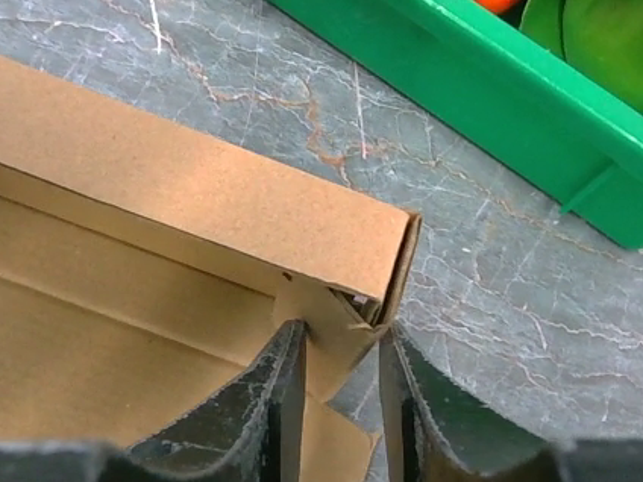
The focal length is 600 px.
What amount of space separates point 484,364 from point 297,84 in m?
0.128

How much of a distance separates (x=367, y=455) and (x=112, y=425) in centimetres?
7.8

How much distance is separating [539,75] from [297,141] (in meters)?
0.090

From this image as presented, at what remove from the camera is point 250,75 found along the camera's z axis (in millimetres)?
236

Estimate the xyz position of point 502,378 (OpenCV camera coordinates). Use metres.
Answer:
(0.063, 0.047, 0.201)

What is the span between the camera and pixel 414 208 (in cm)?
22.2

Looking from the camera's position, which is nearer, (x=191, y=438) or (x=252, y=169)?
(x=191, y=438)

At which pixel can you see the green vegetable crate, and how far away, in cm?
[473, 67], 19.8 cm

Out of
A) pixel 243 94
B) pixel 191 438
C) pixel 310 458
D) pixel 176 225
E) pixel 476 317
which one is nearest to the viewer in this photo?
pixel 191 438

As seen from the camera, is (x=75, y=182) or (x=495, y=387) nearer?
(x=75, y=182)

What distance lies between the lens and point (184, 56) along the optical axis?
0.770ft

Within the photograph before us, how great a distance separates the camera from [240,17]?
0.809ft

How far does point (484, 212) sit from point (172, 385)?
12.9cm

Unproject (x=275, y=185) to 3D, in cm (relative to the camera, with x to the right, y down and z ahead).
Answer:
(-0.9, -1.1, 12.3)

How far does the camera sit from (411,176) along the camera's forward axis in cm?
22.8

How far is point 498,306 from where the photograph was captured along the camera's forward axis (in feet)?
0.692

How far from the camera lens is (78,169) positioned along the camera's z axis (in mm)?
116

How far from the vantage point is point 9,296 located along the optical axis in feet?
0.613
